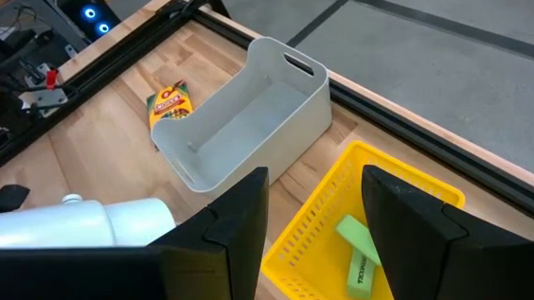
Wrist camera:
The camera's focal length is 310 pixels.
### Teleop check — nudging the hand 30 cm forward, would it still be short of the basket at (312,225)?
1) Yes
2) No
2) No

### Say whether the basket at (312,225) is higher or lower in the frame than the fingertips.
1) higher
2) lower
2) lower

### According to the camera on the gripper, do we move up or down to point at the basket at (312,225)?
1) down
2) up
1) down

